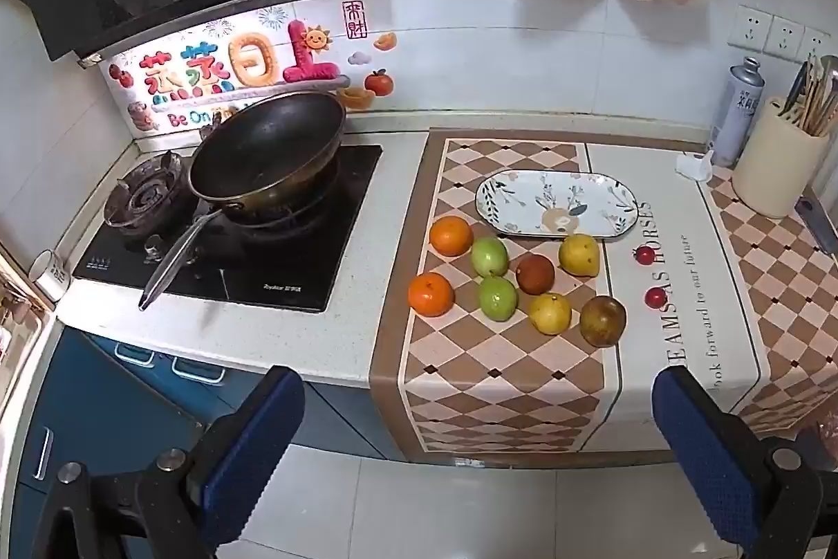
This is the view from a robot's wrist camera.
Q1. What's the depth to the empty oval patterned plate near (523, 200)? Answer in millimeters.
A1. Around 730mm.

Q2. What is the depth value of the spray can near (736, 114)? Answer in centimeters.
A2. It's roughly 70.8cm from the lens.

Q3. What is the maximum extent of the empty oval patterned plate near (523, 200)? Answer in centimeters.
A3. Around 28.4cm, longest side.

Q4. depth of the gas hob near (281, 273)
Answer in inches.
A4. Roughly 25.2in.

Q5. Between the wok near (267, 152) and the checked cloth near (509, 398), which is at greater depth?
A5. My answer is the wok.

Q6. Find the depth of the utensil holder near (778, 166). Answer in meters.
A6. That's 0.627m.

